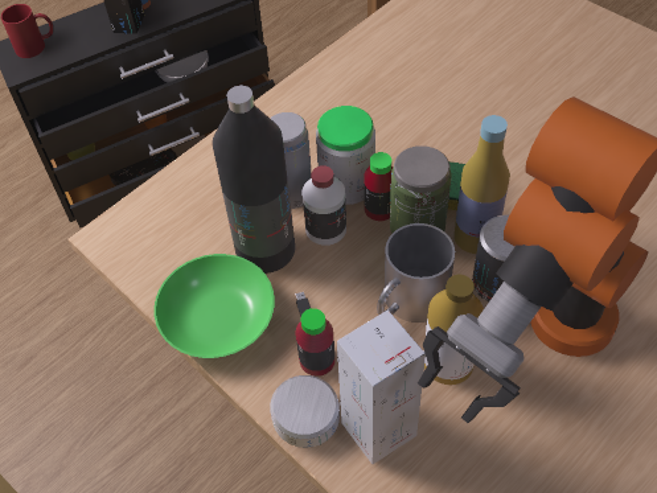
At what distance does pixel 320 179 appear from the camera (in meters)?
1.141

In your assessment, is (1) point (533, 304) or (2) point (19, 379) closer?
(1) point (533, 304)

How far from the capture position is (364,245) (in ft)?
4.026

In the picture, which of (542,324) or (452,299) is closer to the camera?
(452,299)

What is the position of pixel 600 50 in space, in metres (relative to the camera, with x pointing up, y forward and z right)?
(0.325, 1.439, 0.450)

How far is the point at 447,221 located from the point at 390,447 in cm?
36.4

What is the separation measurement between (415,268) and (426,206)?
0.101m

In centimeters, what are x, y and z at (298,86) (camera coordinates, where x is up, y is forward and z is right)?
(27.1, 142.3, -5.1)

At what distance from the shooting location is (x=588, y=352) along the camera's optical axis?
110.2 centimetres

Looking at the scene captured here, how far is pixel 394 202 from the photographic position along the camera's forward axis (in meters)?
1.166

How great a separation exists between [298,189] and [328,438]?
1.206 feet

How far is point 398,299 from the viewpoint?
1.120m

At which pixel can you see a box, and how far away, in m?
[380,385], 0.875 m

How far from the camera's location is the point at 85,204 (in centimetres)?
214.3

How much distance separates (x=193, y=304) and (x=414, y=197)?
1.108 ft

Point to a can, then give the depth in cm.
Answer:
[304,411], 104.2 cm

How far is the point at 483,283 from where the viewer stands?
1138 millimetres

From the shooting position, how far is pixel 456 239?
1216mm

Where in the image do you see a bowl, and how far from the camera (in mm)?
[214,305], 1171 mm

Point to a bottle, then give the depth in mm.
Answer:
[378,187], 1189 mm

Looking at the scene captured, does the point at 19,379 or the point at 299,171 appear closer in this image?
the point at 299,171
